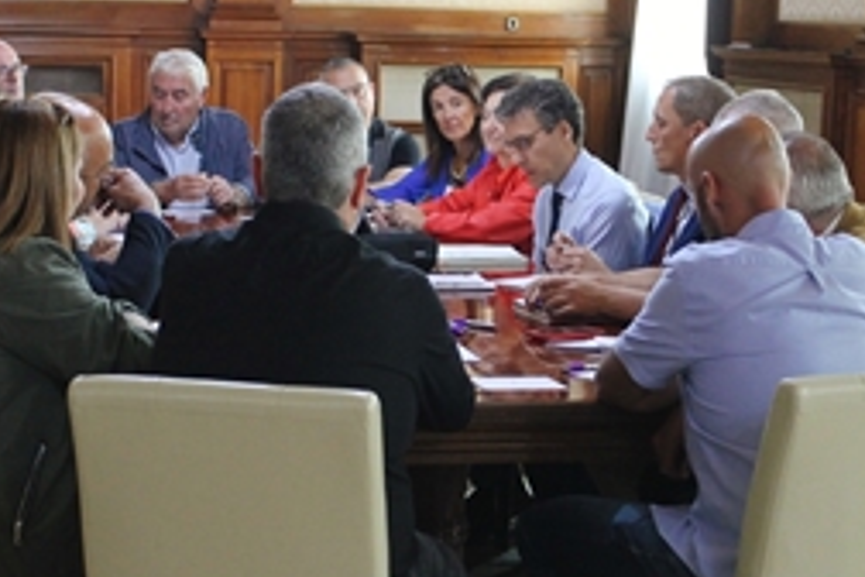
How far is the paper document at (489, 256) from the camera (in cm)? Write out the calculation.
Edge pixels: (436, 257), (528, 257)
Real span ≈ 23.9 cm
Span in the image = 528 − 436 = 92 px
Focal length ≈ 1980 px
Depth = focal length × real span ÷ span in the image = 1980 × 23.9 ÷ 92 = 514.4 cm
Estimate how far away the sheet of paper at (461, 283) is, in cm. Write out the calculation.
Edge pixels: (430, 285), (492, 284)
Real span ≈ 14.7 cm
Span in the image = √((492 − 430)² + (285 − 284)²) = 62 px
Depth = focal length × real span ÷ span in the image = 1980 × 14.7 ÷ 62 = 469.5 cm
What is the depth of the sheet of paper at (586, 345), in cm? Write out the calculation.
Edge pixels: (548, 348), (619, 338)
Real span ≈ 14.1 cm
Span in the image = √((619 − 548)² + (348 − 338)²) = 72 px
Depth = focal length × real span ÷ span in the image = 1980 × 14.1 ÷ 72 = 387.8 cm
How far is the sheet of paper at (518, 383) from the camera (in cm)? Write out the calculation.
Edge pixels: (474, 383), (563, 384)
Real span ≈ 15.8 cm
Span in the image = √((563 − 474)² + (384 − 383)²) = 89 px
Depth = focal length × real span ÷ span in the image = 1980 × 15.8 ÷ 89 = 351.5 cm
